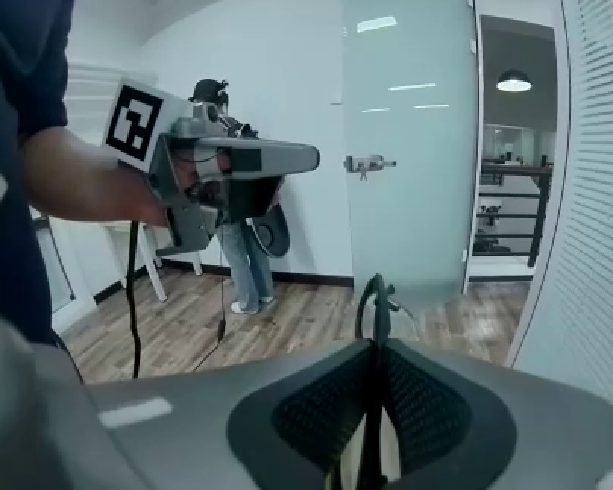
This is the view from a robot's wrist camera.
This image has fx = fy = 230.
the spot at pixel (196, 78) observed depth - 1.81 m
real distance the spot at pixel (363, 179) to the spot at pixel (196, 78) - 1.95 m
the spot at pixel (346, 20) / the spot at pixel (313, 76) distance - 0.75 m
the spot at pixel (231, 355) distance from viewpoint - 1.40 m
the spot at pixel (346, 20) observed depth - 0.72 m
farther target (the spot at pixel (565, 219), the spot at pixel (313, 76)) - the spot at pixel (313, 76)
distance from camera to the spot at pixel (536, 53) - 1.51 m
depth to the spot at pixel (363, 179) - 0.98 m
